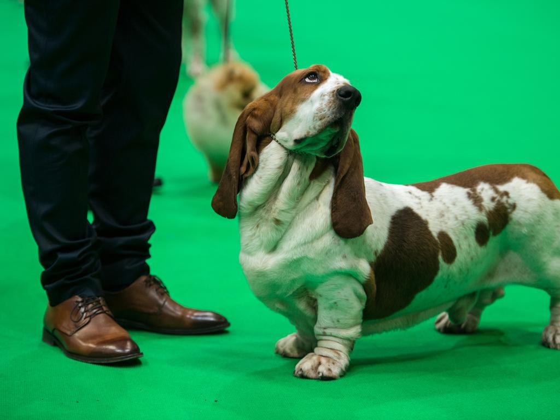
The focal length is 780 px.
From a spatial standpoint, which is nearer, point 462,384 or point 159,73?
point 462,384

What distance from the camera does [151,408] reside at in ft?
7.06

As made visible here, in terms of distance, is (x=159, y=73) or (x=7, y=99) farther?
(x=7, y=99)

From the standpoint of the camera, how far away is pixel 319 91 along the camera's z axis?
7.36ft

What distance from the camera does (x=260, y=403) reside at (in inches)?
85.7

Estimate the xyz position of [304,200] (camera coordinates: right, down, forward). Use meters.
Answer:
(0.08, -0.03, 2.37)

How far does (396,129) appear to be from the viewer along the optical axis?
6.49 meters

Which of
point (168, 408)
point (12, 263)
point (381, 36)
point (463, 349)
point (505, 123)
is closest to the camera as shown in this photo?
point (168, 408)

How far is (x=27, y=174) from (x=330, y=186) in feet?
3.22

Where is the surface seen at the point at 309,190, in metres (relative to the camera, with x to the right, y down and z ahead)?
(0.09, -0.06, 2.37)

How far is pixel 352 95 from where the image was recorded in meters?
2.18

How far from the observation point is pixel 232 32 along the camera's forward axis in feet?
30.6

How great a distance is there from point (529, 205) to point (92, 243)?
4.86 ft

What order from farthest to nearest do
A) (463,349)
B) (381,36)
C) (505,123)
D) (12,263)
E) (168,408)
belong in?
(381,36), (505,123), (12,263), (463,349), (168,408)

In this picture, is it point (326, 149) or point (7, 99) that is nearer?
point (326, 149)

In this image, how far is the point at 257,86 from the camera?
517 centimetres

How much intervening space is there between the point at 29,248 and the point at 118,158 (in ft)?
4.46

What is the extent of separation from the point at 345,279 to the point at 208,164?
3269mm

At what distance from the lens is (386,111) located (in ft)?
22.5

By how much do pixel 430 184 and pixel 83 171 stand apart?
3.84ft

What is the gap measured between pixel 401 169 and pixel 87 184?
10.4ft

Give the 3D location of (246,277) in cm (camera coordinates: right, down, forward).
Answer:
(-10, 21, 244)

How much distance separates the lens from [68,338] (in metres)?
2.54
